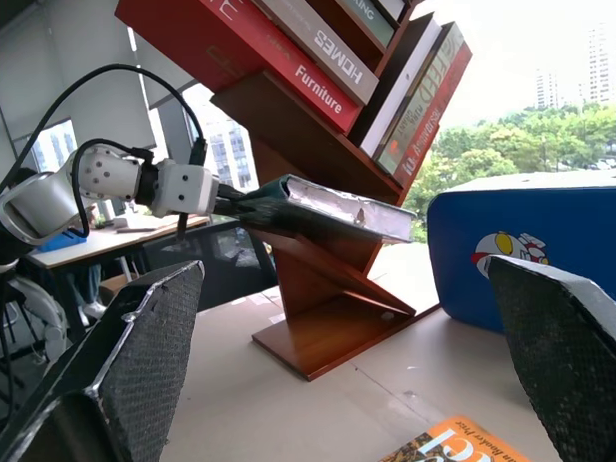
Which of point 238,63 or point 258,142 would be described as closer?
point 238,63

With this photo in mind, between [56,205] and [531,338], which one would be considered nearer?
[531,338]

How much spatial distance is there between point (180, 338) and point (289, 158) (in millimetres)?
449

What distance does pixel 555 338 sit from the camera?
0.073m

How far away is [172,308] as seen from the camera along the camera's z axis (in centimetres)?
8.3

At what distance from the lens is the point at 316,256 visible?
42.8 centimetres

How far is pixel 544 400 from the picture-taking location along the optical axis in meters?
0.077

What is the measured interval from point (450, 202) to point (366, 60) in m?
0.176

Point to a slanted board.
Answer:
(331, 251)

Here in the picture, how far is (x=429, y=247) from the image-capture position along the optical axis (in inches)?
17.87

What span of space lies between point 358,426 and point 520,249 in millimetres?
214

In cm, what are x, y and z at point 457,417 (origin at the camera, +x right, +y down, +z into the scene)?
(11.7, 14.6, 30.6)

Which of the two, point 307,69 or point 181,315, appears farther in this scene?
point 307,69

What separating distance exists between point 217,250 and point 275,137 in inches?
23.24

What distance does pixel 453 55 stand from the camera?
0.447 metres

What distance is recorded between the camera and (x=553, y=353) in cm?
7.4

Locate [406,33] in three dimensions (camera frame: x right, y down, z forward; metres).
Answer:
(0.111, -0.223, 0.438)

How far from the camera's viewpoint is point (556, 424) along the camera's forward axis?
7.3 cm
